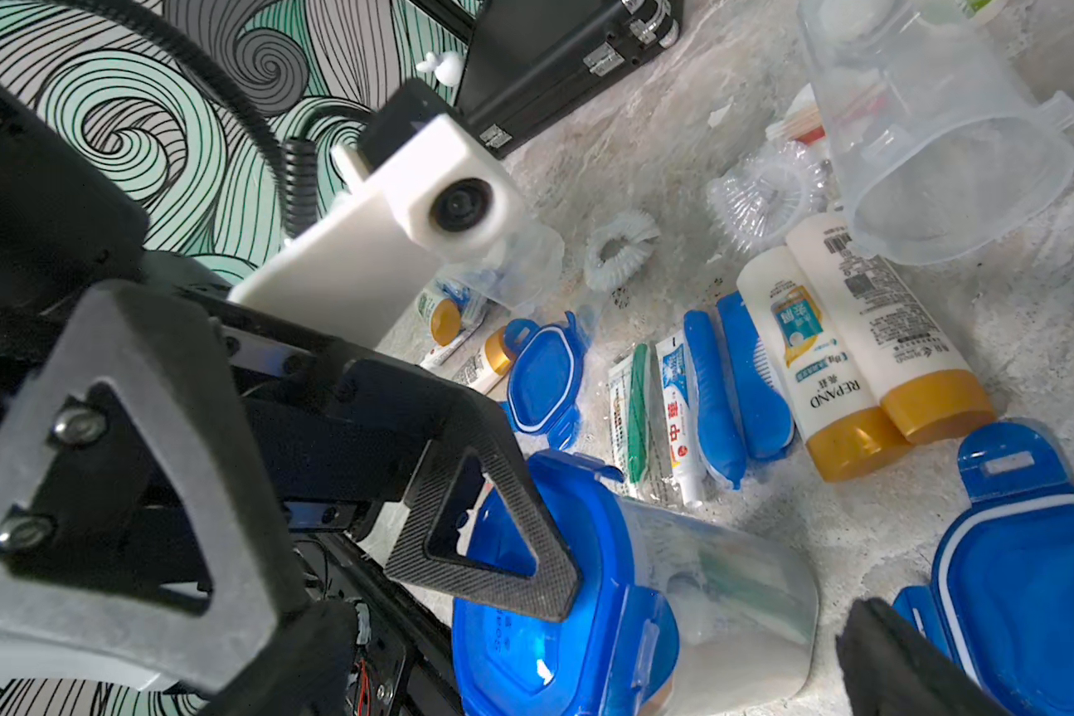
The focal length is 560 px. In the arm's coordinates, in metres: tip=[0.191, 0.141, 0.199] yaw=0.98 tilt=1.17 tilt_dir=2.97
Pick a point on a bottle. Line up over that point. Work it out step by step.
Bottle: pixel (925, 385)
Spot straight below the gripper: (939, 655)
Gap right in the image: about 0.027 m, after correcting for the viewing angle (in raw pixels, the point is left of the landing spot)
Gap up in the image: about 0.091 m
Image right, in the arm's axes = (cos(yaw), sin(yaw)) = (cos(0.98), sin(0.98)) = (0.557, 0.830)
Image up, in the arm's axes = (-sin(yaw), cos(yaw)) = (-0.830, 0.557)
Move = gap right * image right + gap up * image up = 0.027 * (0.557, 0.830) + 0.091 * (-0.830, 0.557) = (-0.060, 0.073) m
Target = tip + move = (0.191, 0.141) + (-0.060, 0.073) = (0.131, 0.214) m
Distance to move = sqrt((-0.060)^2 + 0.073^2) = 0.094 m
Lined up before moving (within 0.02 m)? 0.094 >= 0.02, so no
